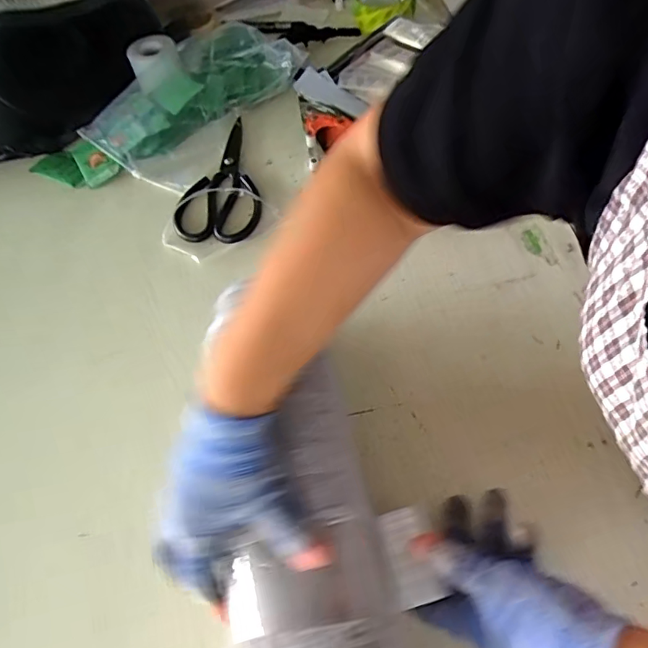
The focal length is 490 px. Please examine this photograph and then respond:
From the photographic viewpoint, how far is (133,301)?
0.549 m

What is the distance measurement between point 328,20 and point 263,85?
20.0cm

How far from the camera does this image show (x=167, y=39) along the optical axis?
0.663 m

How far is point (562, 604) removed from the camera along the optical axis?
0.295 m

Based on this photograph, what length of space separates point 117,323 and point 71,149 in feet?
0.869

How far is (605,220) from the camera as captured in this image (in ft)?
0.866

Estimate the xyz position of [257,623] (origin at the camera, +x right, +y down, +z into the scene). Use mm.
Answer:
(-41, 184, 302)

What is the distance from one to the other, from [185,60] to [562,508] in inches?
26.48

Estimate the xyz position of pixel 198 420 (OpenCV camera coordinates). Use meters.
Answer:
(-0.082, 0.063, 0.323)

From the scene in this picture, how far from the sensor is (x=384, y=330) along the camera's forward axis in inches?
19.60

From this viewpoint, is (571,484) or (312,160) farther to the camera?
(312,160)

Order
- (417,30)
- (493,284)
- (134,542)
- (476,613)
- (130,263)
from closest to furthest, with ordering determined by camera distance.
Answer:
(476,613)
(134,542)
(493,284)
(130,263)
(417,30)

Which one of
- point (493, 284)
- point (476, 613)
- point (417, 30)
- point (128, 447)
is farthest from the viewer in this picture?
point (417, 30)

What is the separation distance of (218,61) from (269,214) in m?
0.237

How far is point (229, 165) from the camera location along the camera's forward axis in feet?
2.046

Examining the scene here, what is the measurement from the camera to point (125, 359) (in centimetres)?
49.8

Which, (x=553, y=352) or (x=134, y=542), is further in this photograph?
(x=553, y=352)

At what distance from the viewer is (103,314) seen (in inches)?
21.50

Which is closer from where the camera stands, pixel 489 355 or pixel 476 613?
pixel 476 613

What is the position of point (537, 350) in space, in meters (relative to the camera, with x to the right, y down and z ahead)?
(0.210, 0.026, 0.482)

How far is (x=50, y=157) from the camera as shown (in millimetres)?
634

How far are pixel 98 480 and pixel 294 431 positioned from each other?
211 mm

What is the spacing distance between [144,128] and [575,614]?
0.659 metres
